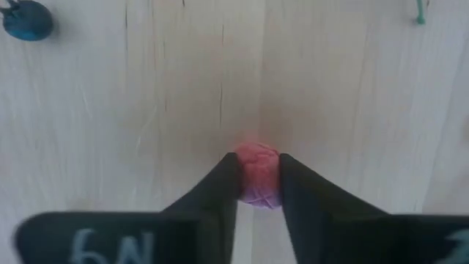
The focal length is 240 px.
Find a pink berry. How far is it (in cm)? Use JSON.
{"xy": [257, 163], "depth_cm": 10.0}
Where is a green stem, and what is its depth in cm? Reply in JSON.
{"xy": [420, 13], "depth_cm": 10.5}
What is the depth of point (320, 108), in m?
0.11
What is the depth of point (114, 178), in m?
0.11
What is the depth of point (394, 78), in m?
0.11
